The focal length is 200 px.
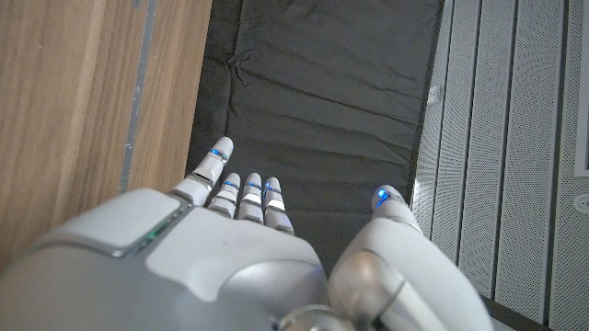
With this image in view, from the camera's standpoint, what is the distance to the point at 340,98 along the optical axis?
2.449ft

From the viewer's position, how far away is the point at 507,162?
1.12 metres

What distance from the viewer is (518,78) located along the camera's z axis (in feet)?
3.64

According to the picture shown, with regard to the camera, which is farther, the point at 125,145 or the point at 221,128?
the point at 221,128

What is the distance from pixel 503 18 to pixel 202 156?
1.82 meters

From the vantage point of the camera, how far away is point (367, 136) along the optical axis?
2.579 ft

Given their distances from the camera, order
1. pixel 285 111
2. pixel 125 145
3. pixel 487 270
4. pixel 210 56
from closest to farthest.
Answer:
pixel 125 145 < pixel 210 56 < pixel 285 111 < pixel 487 270

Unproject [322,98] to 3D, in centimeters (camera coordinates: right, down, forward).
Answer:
(11.4, -23.5, 72.3)

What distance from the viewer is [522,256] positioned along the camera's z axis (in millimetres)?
1024

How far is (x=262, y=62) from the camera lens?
64.5cm

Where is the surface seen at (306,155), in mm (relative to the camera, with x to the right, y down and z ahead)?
(54, -47, 707)

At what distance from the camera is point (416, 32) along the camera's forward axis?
2.702 feet

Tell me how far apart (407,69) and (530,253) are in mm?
1043

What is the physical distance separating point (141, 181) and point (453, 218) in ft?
5.59

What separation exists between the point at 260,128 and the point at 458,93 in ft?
4.98

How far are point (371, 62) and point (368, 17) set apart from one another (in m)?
0.15

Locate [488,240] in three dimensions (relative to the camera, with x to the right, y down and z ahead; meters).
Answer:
(1.129, 0.370, 1.165)

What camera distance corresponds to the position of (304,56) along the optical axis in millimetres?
697

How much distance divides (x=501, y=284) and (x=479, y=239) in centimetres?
22.0

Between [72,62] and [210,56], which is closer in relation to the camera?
[72,62]

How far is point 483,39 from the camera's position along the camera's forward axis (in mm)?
1297

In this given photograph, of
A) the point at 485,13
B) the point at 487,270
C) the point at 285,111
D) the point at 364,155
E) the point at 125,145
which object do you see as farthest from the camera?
the point at 485,13
